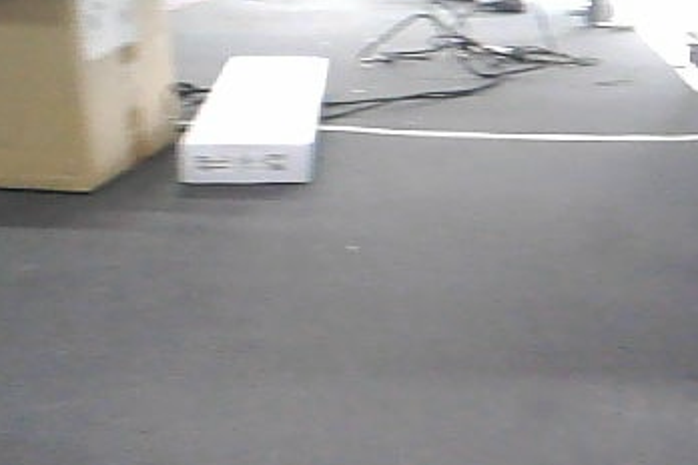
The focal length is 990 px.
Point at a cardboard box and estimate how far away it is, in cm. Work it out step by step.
Position in the image: (251, 133)
Opposite edges: (195, 120), (317, 120)
Size in pixels = 317 − 195 = 122 px
True size ≈ 14.3 cm
Depth = focal length × true size / size in pixels = 990 × 14.3 / 122 = 116.0 cm
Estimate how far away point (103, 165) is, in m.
1.071
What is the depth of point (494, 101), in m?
1.552
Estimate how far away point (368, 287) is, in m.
0.824
